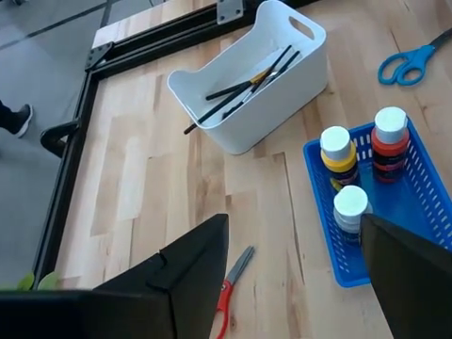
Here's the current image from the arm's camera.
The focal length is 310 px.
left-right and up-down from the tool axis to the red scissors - left by 46 millimeters, down by 169 millimeters
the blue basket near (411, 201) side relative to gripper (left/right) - right
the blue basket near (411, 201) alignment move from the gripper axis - right by 142 millimeters, down by 86 millimeters
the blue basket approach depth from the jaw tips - 200 millimeters
